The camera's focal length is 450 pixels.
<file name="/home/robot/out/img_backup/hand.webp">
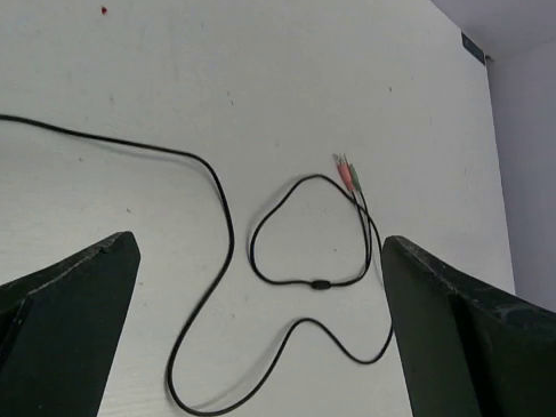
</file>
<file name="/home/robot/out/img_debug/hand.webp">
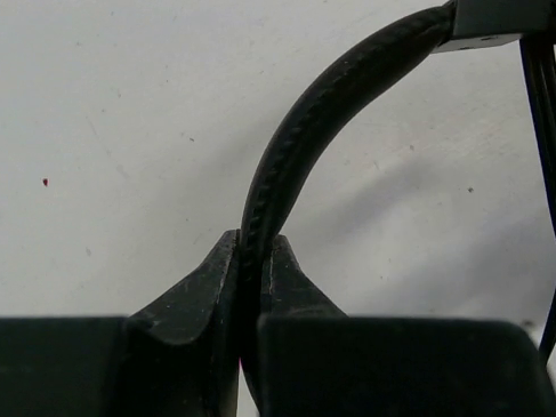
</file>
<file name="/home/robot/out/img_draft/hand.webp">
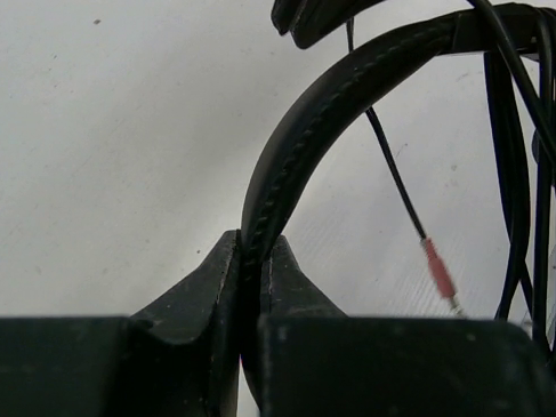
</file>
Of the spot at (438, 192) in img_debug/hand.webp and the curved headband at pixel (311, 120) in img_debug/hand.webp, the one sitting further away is the spot at (438, 192) in img_debug/hand.webp.
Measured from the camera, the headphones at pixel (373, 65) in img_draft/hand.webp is 11.8 centimetres away.
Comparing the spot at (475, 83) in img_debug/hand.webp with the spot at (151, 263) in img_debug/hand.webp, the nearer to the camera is the spot at (475, 83) in img_debug/hand.webp.
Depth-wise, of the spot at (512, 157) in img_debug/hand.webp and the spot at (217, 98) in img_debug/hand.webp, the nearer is the spot at (512, 157) in img_debug/hand.webp.
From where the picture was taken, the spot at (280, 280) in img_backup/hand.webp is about 41.4 centimetres away.
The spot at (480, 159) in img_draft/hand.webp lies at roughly 41.6 centimetres from the camera.
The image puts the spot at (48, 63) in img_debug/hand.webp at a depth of 36.1 centimetres.
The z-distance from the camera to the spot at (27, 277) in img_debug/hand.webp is 35.2 centimetres.
